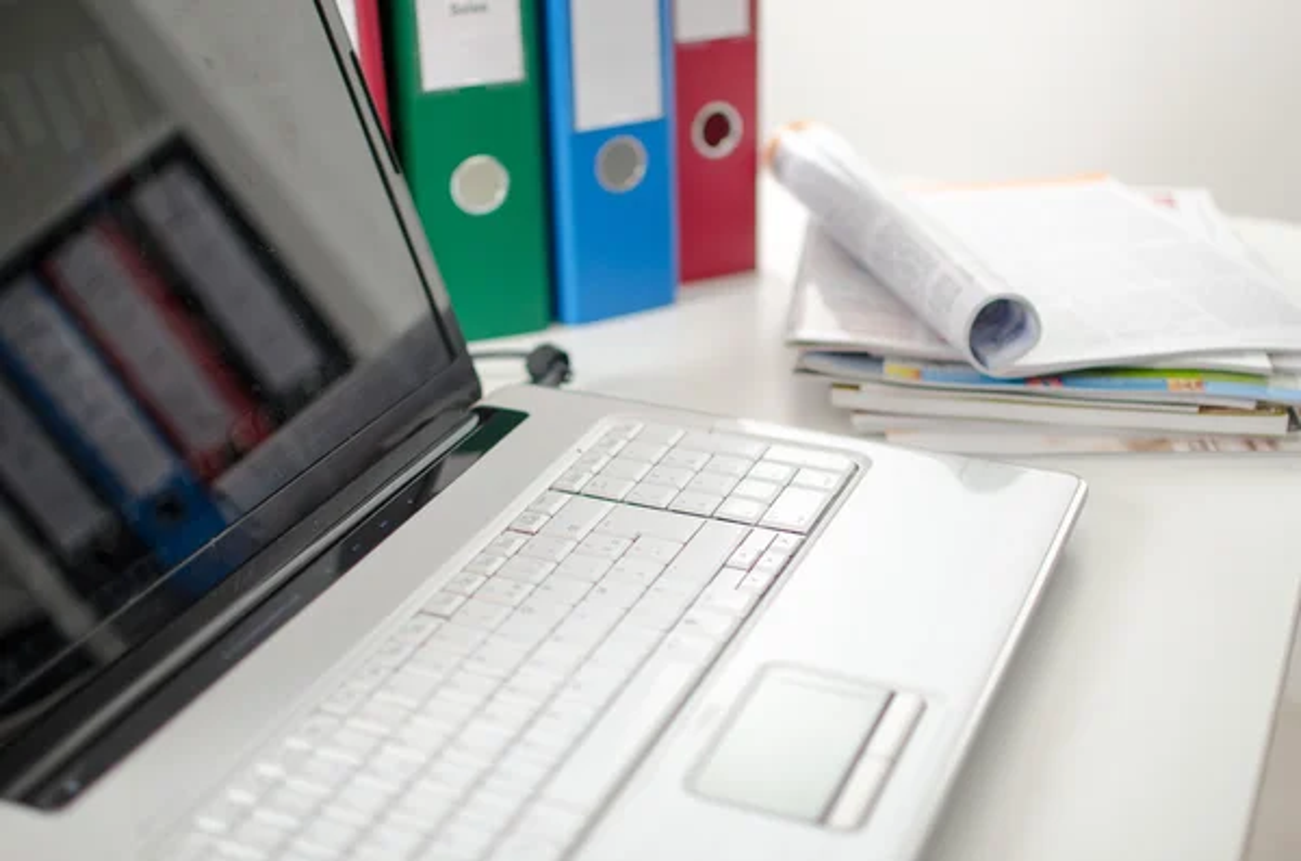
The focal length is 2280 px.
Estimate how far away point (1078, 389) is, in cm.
107.2
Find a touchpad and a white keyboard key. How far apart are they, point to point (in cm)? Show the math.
Touchpad: at (801, 747), depth: about 79.3 cm
White keyboard key: at (616, 738), depth: about 79.2 cm
Offset in the image plane: about 6.4 cm
Depth offset = 79.3 - 79.2 = 0.1 cm
Total distance = sqrt(offset in the image plane^2 + depth offset^2) = sqrt(6.4^2 + 0.1^2) = 6.4 cm
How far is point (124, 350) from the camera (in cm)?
88.3
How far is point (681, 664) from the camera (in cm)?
83.3
